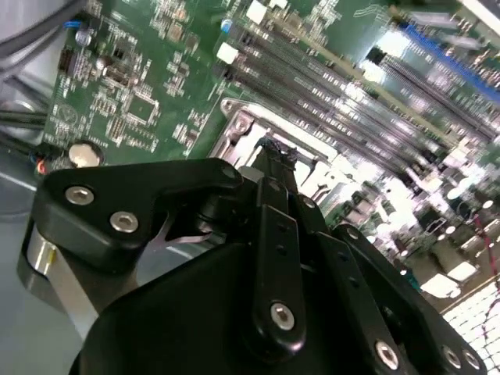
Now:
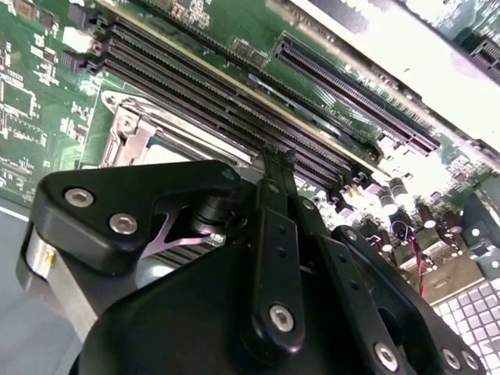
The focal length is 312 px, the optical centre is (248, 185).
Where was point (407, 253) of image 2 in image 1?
[469, 232]
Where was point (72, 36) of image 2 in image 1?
[227, 50]
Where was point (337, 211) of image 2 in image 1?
[416, 194]
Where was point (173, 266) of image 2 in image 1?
hidden
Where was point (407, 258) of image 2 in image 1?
[469, 237]
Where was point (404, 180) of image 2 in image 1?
[463, 168]
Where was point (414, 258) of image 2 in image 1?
[475, 236]
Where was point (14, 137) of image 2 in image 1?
[126, 144]
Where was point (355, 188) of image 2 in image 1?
[430, 174]
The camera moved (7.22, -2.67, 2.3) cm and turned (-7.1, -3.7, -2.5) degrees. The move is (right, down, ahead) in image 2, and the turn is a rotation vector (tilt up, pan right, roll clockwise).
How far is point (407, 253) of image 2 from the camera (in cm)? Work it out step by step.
Same point in image 1: (469, 232)
Lens distortion: small
With the camera's turn undone = (469, 232) rotated by (7.1, 3.7, 2.5) degrees = (496, 205)
Disparity in x = 496 − 407 = 89 px
Pixels from centre = 496 − 248 = 248 px
Depth = (focal length × move right − pixels from centre × move ahead) / disparity = (312 × 7.22 − 248 × 2.3) / 89 = (2252.64 − 570.4) / 89 = 1682.24 / 89 = 18.9 cm
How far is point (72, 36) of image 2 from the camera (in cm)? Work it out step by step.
Same point in image 1: (227, 50)
Lens distortion: small
With the camera's turn undone = (227, 50) rotated by (7.1, 3.7, 2.5) degrees = (254, 1)
Disparity in x = 254 − 72 = 182 px
Pixels from centre = 254 − 248 = 6 px
Depth = (focal length × move right − pixels from centre × move ahead) / disparity = (312 × 7.22 − 6 × 2.3) / 182 = (2252.64 − 13.8) / 182 = 2238.84 / 182 = 12.3 cm
